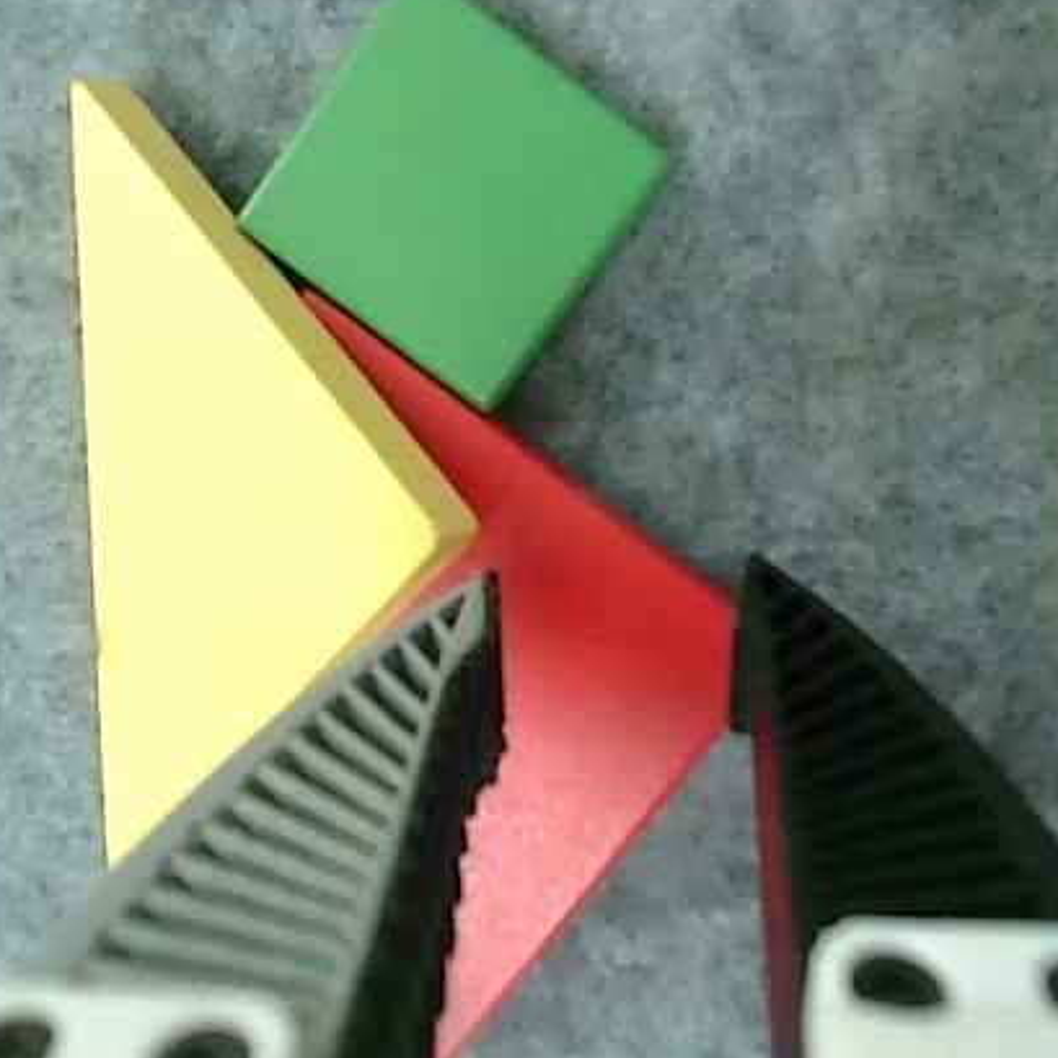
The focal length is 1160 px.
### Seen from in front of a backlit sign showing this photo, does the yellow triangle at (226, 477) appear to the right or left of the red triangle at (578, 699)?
left

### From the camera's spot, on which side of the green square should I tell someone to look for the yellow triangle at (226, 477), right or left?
left

